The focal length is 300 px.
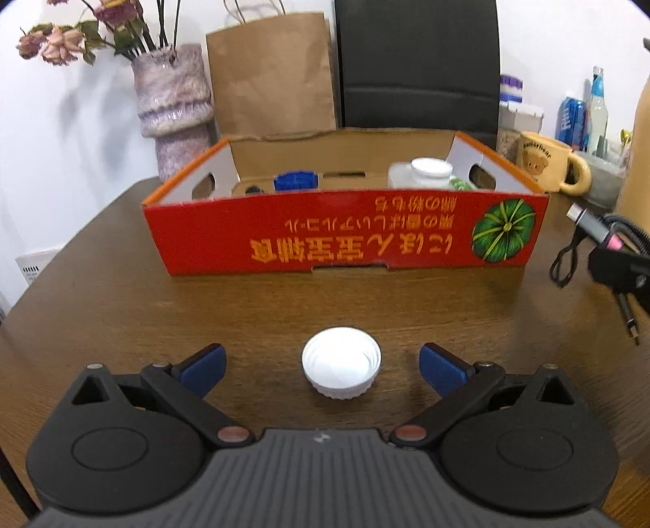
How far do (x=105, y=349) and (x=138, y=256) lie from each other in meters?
0.136

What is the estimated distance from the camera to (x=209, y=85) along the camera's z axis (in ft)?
1.467

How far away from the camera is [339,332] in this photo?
17.0 centimetres

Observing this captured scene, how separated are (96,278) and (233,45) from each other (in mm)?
418

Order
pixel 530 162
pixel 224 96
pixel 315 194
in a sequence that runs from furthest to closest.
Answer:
1. pixel 224 96
2. pixel 530 162
3. pixel 315 194

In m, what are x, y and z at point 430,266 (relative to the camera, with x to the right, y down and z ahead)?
(0.087, -0.004, 0.236)

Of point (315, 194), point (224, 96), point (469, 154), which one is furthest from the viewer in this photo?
point (224, 96)

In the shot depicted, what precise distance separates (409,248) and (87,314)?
0.290 m

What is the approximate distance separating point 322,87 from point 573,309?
453 millimetres

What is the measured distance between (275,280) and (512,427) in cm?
20.4

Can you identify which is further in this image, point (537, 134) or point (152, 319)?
point (537, 134)

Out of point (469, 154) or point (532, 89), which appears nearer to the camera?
point (469, 154)

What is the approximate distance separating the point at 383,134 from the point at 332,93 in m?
0.130

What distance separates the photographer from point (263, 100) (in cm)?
43.3

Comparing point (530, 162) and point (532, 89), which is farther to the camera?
point (532, 89)

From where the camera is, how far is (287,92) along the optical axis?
42.4 centimetres

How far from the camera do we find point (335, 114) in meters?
0.449

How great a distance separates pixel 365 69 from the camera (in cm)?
36.8

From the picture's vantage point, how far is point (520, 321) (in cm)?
18.3

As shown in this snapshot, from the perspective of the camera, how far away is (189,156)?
45.2 centimetres

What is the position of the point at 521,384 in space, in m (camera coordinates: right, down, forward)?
(0.065, 0.037, 0.078)

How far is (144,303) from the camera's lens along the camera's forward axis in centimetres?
22.5

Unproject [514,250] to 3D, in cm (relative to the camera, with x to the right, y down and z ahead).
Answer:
(16.2, -1.7, 22.0)
